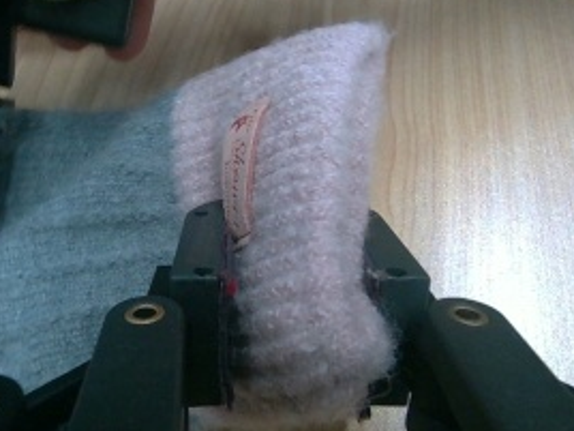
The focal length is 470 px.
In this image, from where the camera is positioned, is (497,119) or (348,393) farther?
(497,119)

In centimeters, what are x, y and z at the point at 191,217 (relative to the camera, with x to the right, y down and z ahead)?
(-2.0, 0.0, 9.7)

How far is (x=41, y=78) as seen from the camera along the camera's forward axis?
0.179 m

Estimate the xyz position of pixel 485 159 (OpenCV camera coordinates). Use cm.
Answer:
(5.6, -1.6, 14.1)

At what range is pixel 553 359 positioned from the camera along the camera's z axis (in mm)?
111

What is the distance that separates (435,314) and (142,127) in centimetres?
10.0

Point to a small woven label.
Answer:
(245, 168)

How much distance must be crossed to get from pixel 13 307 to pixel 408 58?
14.2cm

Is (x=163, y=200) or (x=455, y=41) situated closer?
(x=163, y=200)

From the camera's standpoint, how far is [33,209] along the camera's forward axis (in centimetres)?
12.2

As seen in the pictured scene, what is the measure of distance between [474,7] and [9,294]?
17.6cm

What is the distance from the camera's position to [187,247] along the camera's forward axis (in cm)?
8.2

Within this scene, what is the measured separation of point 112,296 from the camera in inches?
3.97

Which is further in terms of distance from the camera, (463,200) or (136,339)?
(463,200)

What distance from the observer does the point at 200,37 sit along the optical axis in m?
0.181

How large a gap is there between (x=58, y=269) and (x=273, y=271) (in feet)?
0.188

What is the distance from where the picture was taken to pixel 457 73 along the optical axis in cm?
15.8

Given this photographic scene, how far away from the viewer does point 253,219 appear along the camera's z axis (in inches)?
3.69
